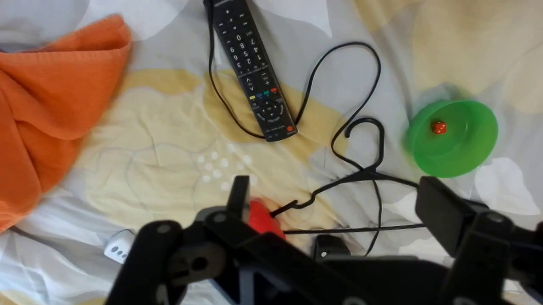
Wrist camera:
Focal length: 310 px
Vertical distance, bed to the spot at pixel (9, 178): 69 mm
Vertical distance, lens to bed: 427 mm
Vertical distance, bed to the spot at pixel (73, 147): 23 mm
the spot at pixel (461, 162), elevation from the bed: 21 mm
